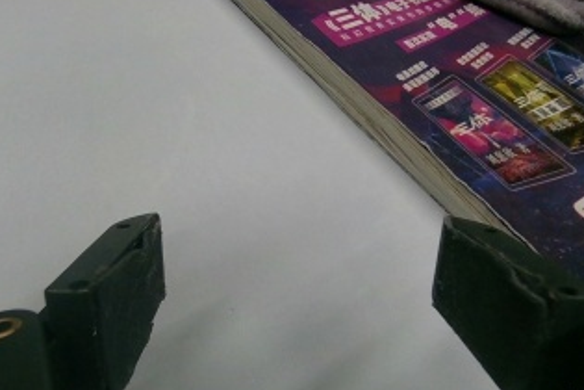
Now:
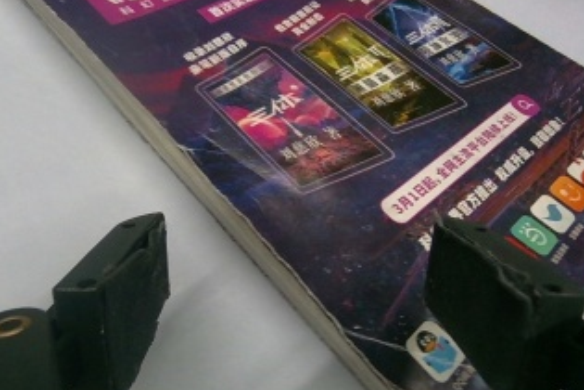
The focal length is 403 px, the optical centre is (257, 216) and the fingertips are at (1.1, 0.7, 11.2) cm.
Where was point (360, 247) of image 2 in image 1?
[566, 235]
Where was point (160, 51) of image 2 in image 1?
[378, 70]
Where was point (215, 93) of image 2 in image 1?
[427, 107]
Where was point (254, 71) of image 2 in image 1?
[450, 93]
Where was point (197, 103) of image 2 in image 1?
[416, 112]
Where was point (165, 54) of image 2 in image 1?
[383, 73]
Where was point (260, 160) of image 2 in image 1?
[474, 161]
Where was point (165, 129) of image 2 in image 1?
[407, 128]
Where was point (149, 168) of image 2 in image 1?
[376, 158]
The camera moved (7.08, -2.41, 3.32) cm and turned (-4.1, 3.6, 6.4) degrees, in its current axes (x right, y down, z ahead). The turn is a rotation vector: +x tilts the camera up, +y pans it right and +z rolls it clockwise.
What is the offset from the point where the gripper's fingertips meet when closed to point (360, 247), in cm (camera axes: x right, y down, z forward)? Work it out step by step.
Match in image 1: (566, 235)
Lens distortion: small
With the camera's turn undone = (566, 235) rotated by (4.1, -3.6, -6.4) degrees = (527, 174)
Parallax in x = 527 - 360 = 167 px
Pixels from centre = 527 - 257 = 270 px
Depth = (focal length * move right - pixels from centre * move ahead) / parallax = (403 * 7.08 - 270 * 3.32) / 167 = (2853.24 - 896.4) / 167 = 1956.84 / 167 = 11.7 cm
Right of the camera = (x - centre x) * depth / focal length = (360 - 257) * 11.7 / 403 = 3.0 cm
Down from the camera = (y - centre y) * depth / focal length = (247 - 216) * 11.7 / 403 = 0.9 cm
Offset = (right, down, depth) - fingertips = (3.0, 0.9, 11.7) - (1.1, 0.7, 11.2) = (1.9, 0.2, 0.5) cm
Between the fingers? yes
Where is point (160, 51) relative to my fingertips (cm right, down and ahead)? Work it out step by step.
Match in image 1: (378, 70)
Lens distortion: small
With the camera's turn undone = (378, 70) rotated by (4.1, -3.6, -6.4) degrees = (335, 28)
Parallax in x = 335 - 160 = 175 px
Pixels from centre = 335 - 257 = 78 px
Depth = (focal length * move right - pixels from centre * move ahead) / parallax = (403 * 7.08 - 78 * 3.32) / 175 = (2853.24 - 258.96) / 175 = 2594.28 / 175 = 14.8 cm
Right of the camera = (x - centre x) * depth / focal length = (160 - 257) * 14.8 / 403 = -3.6 cm
Down from the camera = (y - centre y) * depth / focal length = (51 - 216) * 14.8 / 403 = -6.1 cm
Offset = (right, down, depth) - fingertips = (-3.6, -6.1, 14.8) - (1.1, 0.7, 11.2) = (-4.7, -6.8, 3.6) cm
Between the fingers? no
